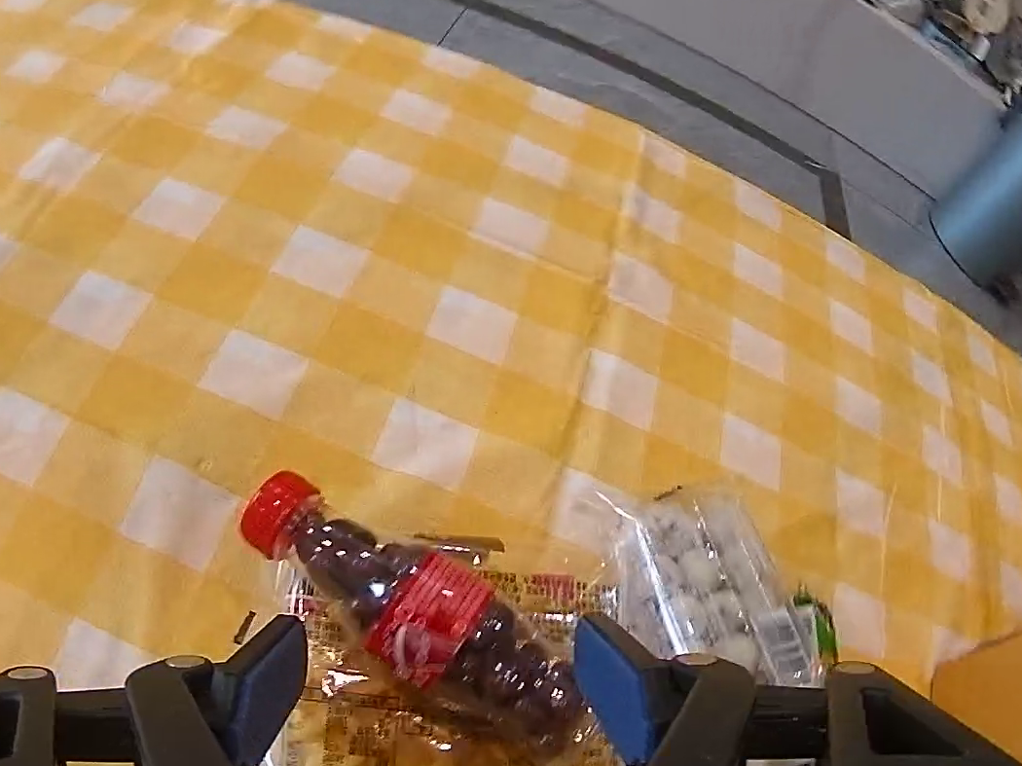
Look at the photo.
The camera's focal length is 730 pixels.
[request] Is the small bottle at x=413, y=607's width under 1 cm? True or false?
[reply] false
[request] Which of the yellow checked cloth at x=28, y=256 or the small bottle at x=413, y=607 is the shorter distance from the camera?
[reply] Should be the small bottle.
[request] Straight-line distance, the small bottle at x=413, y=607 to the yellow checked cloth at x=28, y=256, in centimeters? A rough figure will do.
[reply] I get 19 cm.
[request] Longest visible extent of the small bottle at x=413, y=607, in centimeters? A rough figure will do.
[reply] My estimate is 9 cm.
